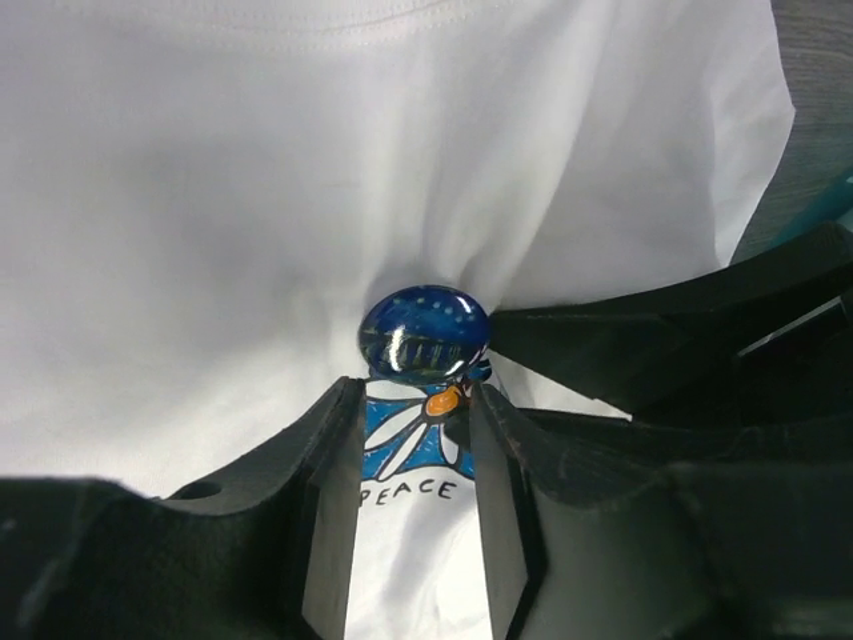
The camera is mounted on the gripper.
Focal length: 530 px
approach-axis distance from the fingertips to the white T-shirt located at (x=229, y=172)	2.6 centimeters
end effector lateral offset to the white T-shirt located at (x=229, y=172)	left by 4.4 centimeters
